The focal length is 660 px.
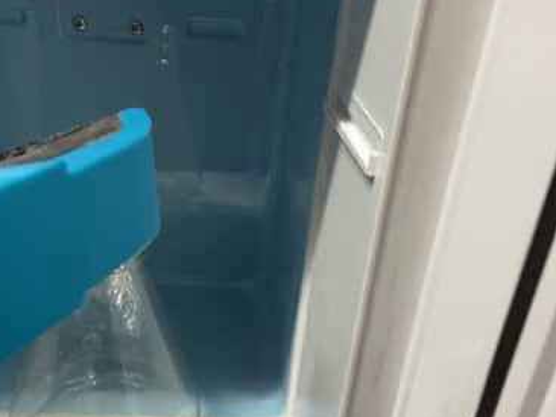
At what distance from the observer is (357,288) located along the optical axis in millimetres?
203

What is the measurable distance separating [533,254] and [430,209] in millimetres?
28

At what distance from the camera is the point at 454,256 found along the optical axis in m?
0.170

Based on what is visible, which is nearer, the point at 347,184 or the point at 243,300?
the point at 347,184

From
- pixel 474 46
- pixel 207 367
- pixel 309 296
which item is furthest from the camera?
pixel 207 367

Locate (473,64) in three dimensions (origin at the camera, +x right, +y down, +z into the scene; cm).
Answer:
(4.4, -3.2, 16.0)

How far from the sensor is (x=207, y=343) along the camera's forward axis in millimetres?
330

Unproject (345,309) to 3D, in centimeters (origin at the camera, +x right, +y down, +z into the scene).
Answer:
(2.2, 3.2, 21.3)

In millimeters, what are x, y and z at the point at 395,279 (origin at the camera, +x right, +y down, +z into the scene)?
(31, 19, 177)

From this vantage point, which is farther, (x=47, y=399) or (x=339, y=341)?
(x=47, y=399)

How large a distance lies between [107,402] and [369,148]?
0.553ft

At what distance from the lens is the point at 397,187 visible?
7.04 inches

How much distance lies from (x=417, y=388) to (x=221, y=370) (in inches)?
5.81

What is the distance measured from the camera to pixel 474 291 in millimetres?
165

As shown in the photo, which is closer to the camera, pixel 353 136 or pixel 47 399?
pixel 353 136

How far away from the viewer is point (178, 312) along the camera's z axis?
346mm

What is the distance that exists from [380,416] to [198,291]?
0.170 m

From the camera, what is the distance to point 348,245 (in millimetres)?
217

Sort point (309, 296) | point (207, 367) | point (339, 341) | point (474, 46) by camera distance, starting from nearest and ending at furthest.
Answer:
point (474, 46)
point (339, 341)
point (309, 296)
point (207, 367)

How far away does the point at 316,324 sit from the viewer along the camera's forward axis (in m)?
0.247

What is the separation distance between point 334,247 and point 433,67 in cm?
8.1

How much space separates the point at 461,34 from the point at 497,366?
78mm

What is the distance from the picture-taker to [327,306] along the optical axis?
0.236 metres
